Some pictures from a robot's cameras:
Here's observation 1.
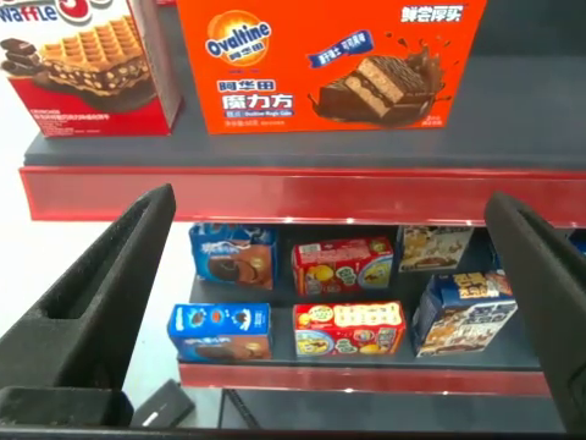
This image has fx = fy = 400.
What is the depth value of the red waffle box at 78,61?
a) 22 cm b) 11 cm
a) 22 cm
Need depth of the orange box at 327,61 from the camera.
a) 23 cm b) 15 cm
a) 23 cm
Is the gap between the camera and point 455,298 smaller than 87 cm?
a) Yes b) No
a) Yes
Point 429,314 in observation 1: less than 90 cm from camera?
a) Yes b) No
a) Yes
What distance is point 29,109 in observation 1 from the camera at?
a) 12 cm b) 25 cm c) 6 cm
b) 25 cm
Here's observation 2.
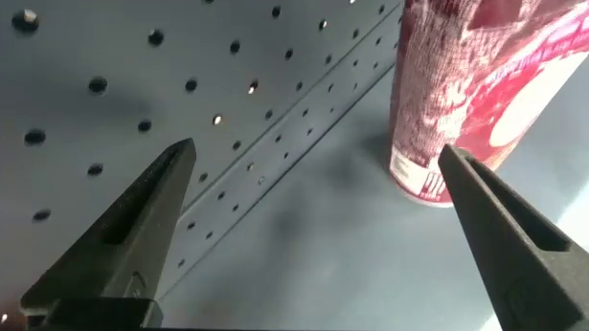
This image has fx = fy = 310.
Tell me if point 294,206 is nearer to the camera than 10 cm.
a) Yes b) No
b) No
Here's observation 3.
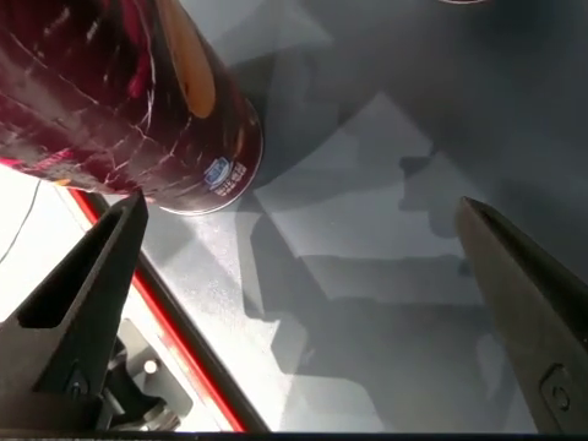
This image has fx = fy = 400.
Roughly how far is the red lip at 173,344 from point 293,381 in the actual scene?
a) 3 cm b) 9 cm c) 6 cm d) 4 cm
c) 6 cm
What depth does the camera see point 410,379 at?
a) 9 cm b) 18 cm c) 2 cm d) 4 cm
b) 18 cm
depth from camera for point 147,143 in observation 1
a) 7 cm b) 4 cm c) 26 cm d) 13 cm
c) 26 cm
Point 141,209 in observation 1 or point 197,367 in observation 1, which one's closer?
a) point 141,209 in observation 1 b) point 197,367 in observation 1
a) point 141,209 in observation 1
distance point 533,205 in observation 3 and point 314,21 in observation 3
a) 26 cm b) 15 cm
b) 15 cm
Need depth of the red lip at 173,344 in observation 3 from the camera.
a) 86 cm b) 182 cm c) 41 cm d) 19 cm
d) 19 cm
